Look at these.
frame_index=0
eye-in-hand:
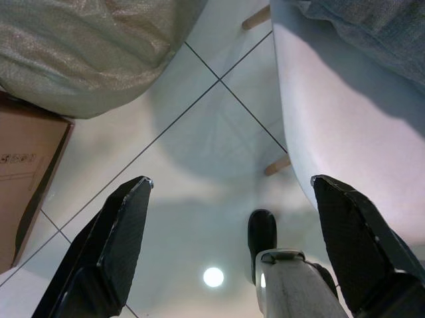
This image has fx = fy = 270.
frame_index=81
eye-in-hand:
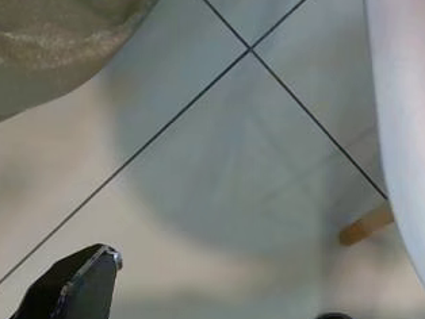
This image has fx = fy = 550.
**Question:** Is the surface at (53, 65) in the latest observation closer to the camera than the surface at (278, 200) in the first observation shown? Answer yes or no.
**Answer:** Yes

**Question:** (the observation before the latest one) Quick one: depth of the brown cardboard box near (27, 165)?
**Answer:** Roughly 23.4 inches

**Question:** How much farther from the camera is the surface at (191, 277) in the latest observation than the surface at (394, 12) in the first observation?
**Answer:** 20.6 inches

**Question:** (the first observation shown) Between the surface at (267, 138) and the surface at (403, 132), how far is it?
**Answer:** Roughly 16.2 inches

